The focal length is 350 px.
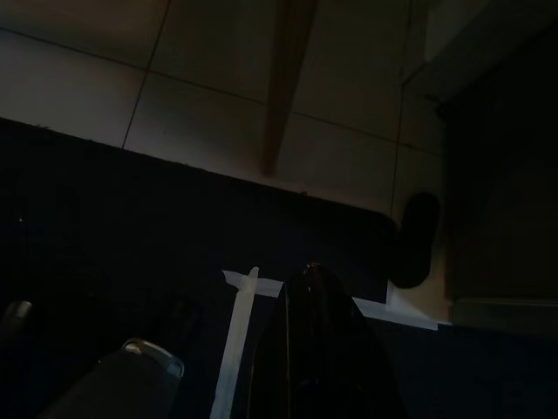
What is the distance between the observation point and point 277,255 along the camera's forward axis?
2.299 ft

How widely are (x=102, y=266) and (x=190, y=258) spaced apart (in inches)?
6.12

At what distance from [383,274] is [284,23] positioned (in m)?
0.525

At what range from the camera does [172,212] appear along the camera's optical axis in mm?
676

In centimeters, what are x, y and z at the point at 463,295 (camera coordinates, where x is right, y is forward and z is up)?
(38.4, 73.5, -19.0)

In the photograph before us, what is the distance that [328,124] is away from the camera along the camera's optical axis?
30.98 inches

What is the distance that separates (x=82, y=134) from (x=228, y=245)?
1.172ft

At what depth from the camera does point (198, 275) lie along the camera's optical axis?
2.168 ft

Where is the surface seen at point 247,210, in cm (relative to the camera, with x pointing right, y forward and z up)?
(-6.6, 70.7, -1.2)

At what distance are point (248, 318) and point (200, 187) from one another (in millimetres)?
270

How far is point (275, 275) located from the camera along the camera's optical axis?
691mm

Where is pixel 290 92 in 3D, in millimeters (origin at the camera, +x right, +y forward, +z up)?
(15, 516, 164)

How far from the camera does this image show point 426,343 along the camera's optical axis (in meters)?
0.728

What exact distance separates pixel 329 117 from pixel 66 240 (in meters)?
0.582

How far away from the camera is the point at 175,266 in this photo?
655mm

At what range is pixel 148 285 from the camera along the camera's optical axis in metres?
0.640

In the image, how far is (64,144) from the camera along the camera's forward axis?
66.9 cm

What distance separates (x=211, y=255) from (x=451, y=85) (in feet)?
2.201
